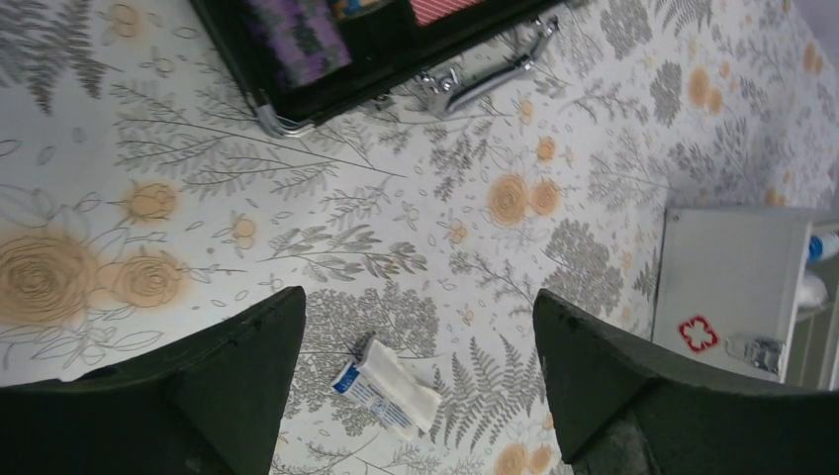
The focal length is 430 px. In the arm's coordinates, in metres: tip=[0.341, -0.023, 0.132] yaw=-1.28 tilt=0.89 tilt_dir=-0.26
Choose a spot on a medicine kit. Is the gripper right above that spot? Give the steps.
Medicine kit: pixel (732, 273)
Going straight down, the gripper lands at: (306, 248)
Error right in the picture ≈ 0.384 m
Error up in the picture ≈ -0.048 m
Picture right, in the arm's axes = (cos(yaw), sin(yaw)) = (cos(-1.28), sin(-1.28)) = (0.287, -0.958)
Picture up, in the arm's axes = (-sin(yaw), cos(yaw)) = (0.958, 0.287)
Move = error right × picture right + error up × picture up = 0.384 × (0.287, -0.958) + (-0.048) × (0.958, 0.287) = (0.064, -0.382) m
Target = tip + move = (0.341, -0.023) + (0.064, -0.382) = (0.405, -0.405) m
Length of the move = √(0.064² + (-0.382)²) = 0.387 m
Lined up (within 0.02 m)? 0.387 ≥ 0.02, so no
